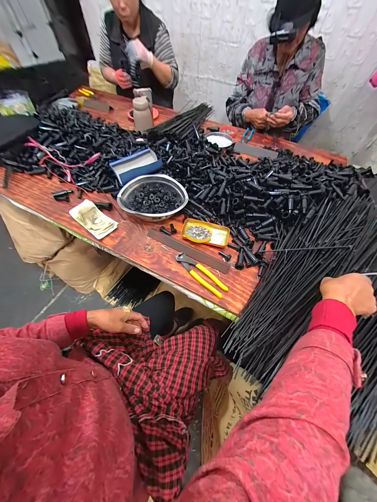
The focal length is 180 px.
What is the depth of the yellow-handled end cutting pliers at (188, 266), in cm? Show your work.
Opposite edges: (175, 255), (222, 296)
True span across the line of sight ≈ 16.9 cm
Span in pixels = sqrt((222 - 175)^2 + (296 - 255)^2) = 62 px
Depth = focal length * true span / span in pixels = 180 * 16.9 / 62 = 49.1 cm
